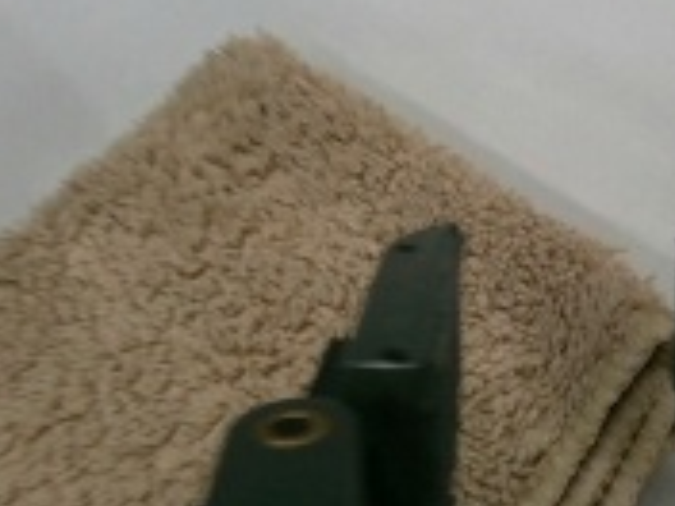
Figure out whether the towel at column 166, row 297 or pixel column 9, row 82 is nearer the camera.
towel at column 166, row 297

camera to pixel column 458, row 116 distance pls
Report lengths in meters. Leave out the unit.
0.180

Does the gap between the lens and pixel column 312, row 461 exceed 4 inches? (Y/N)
N

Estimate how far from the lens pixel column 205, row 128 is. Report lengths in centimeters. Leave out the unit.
18.4

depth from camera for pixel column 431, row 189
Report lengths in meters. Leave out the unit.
0.153

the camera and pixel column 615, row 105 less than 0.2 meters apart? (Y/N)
Y

